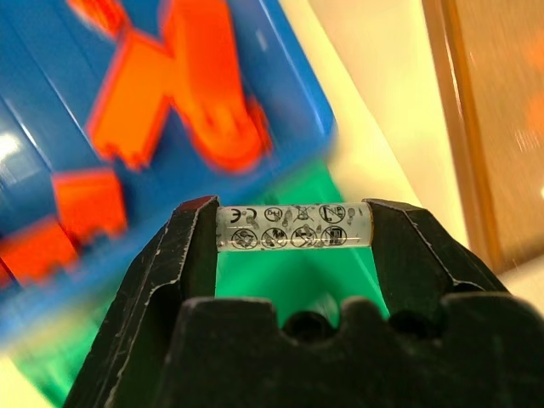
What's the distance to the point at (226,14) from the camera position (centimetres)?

17.7cm

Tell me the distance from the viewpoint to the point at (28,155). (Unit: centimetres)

17.5cm

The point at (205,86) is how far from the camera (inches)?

6.7in

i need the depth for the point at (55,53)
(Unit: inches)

7.2in

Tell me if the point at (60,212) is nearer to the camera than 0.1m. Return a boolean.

False

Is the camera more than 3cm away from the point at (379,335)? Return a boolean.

True

